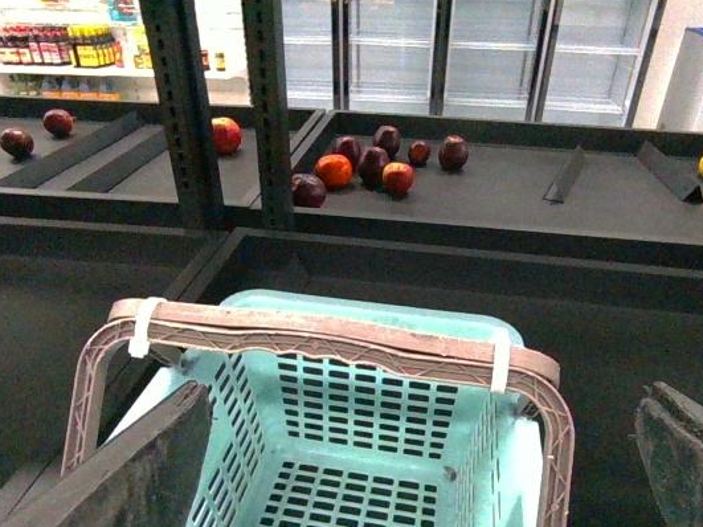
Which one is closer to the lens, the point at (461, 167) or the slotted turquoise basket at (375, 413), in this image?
The slotted turquoise basket at (375, 413)
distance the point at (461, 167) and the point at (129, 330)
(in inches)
Roughly 47.9 in
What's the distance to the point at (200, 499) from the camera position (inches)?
Roughly 17.3 in
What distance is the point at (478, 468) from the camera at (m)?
Roughly 0.457 m
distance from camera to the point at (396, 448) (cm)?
Roughly 56.3 cm
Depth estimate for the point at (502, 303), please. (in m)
Roughly 0.849 m
